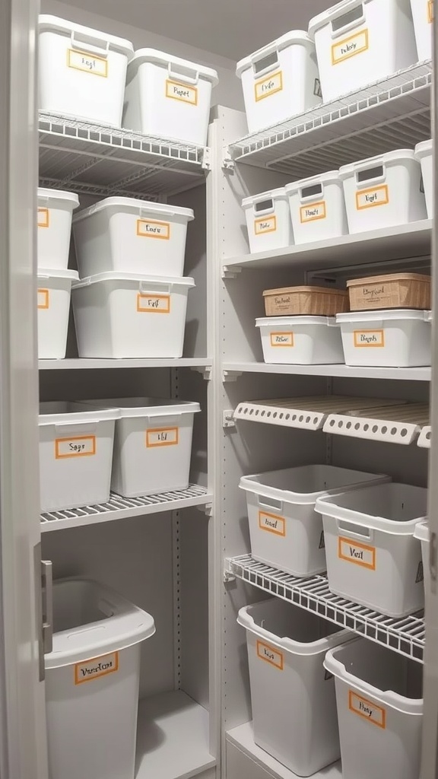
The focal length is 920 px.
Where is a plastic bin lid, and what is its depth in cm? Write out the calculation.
Position in the image: (99, 631)
Endpoints: (53, 637), (147, 612)
Size in the image = sqrt((147 - 53)^2 + (637 - 612)^2) = 97 px
Real size: about 29.1 cm
Depth = focal length * real size / size in the image = 920 * 29.1 / 97 = 276.0 cm
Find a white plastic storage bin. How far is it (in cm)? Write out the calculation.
Position in the image: (293, 513)
Endpoints: (259, 560), (331, 465)
Size in the image = sqrt((331 - 259)^2 + (560 - 465)^2) = 119 px
Real size: about 37.3 cm
Depth = focal length * real size / size in the image = 920 * 37.3 / 119 = 288.4 cm
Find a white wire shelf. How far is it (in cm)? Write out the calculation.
Position in the image: (344, 127)
Endpoints: (226, 164), (429, 97)
Size in the image = sqrt((429 - 226)^2 + (164 - 97)^2) = 214 px
Real size: about 63.5 cm
Depth = focal length * real size / size in the image = 920 * 63.5 / 214 = 273.0 cm
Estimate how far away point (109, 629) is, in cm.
276.8
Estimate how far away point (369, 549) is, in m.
2.569
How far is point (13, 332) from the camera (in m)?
1.773
